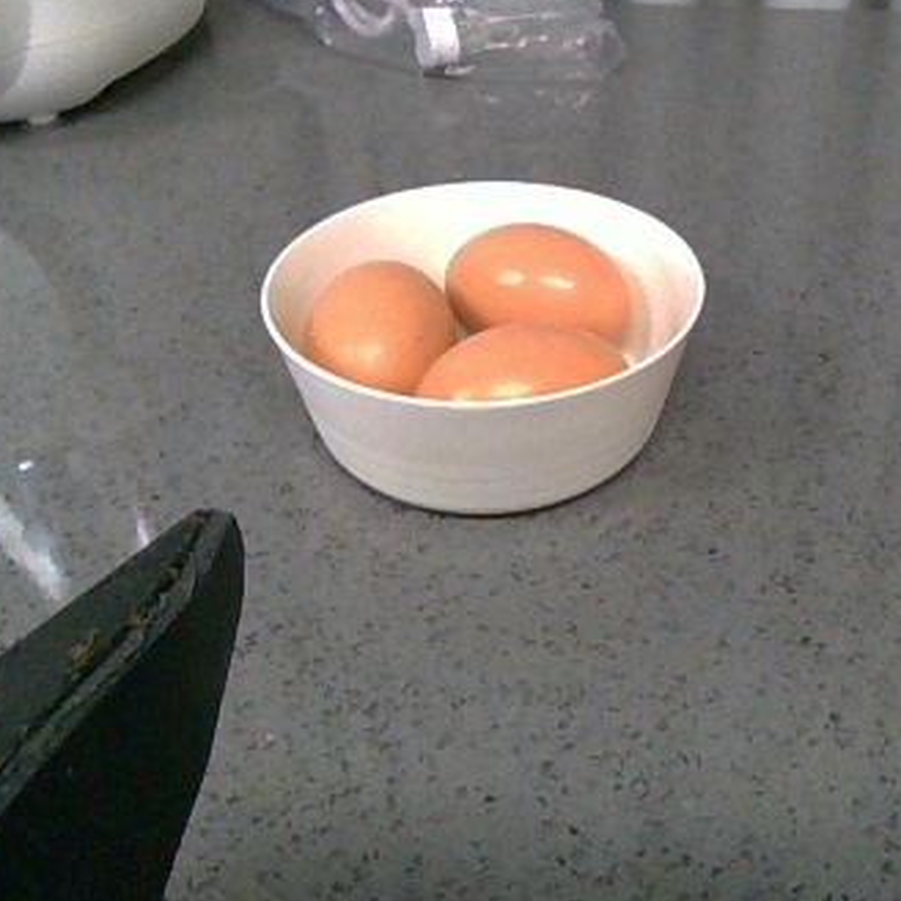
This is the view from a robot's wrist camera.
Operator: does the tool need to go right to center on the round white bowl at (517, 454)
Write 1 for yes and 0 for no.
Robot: 0
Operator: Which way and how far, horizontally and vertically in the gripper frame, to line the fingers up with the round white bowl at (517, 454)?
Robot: left 0.9 inches / down 3.7 inches
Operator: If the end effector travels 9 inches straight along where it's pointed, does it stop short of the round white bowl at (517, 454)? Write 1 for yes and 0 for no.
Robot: 0
